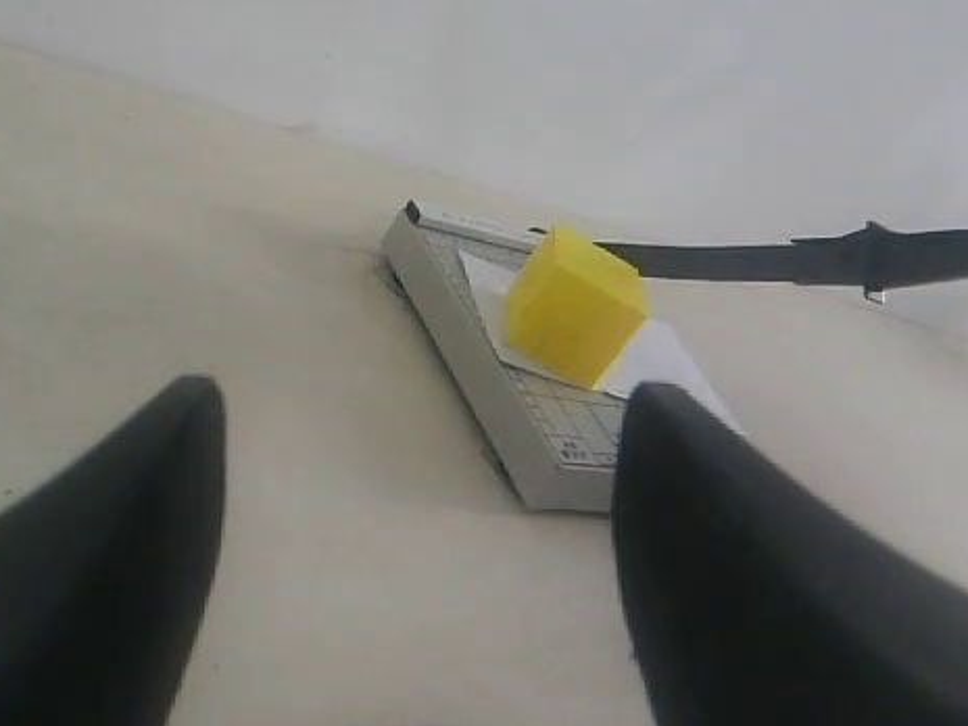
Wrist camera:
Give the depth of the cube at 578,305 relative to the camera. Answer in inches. The camera is separated from the cube at 578,305 by 22.4 in.
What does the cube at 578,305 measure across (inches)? The real-world width of the cube at 578,305 is close to 2.9 in.
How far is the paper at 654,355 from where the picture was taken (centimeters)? In camera coordinates, the paper at 654,355 has a depth of 67.4 cm.
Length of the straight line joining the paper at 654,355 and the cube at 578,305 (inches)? The cube at 578,305 lies at a distance from the paper at 654,355 of about 5.1 in.
